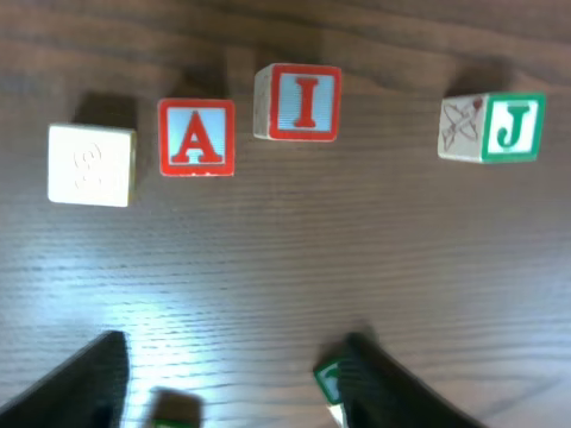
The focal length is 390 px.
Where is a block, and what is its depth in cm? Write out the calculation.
Location: (296, 88)
Opposite edges: (297, 64), (297, 140)
Apparent size = 140 - 64 = 76 px
Real size ≈ 3.0 cm
Depth = focal length × real size / apparent size = 390 × 3.0 / 76 = 15.4 cm
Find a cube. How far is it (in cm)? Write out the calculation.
Location: (91, 150)
Opposite edges: (48, 162), (134, 167)
Apparent size = √((134 - 48)² + (167 - 162)²) = 86 px
Real size ≈ 3.1 cm
Depth = focal length × real size / apparent size = 390 × 3.1 / 86 = 14.1 cm
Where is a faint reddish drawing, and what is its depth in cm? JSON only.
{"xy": [460, 114], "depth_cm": 18.3}
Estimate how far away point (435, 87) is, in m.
0.194
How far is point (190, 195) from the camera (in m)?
0.188
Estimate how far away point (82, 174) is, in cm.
14.8
